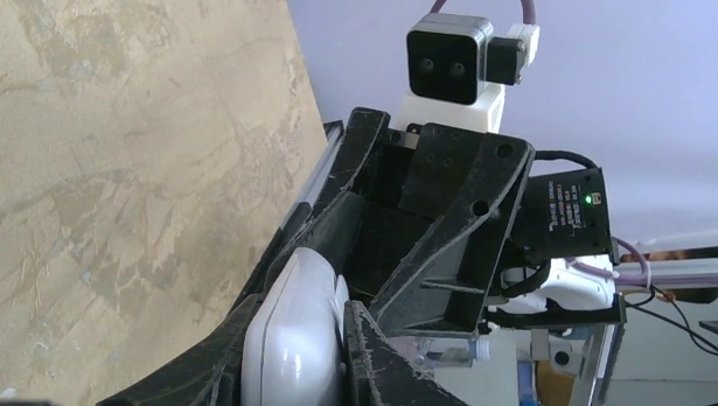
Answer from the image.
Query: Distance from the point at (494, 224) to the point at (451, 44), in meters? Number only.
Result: 0.096
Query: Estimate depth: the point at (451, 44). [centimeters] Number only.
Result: 26.7
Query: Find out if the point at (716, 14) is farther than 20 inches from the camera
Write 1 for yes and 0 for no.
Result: 1
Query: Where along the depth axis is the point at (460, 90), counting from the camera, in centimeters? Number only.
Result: 28.1
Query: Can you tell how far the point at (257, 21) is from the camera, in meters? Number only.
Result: 0.544
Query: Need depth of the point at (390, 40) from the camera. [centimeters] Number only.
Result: 68.5
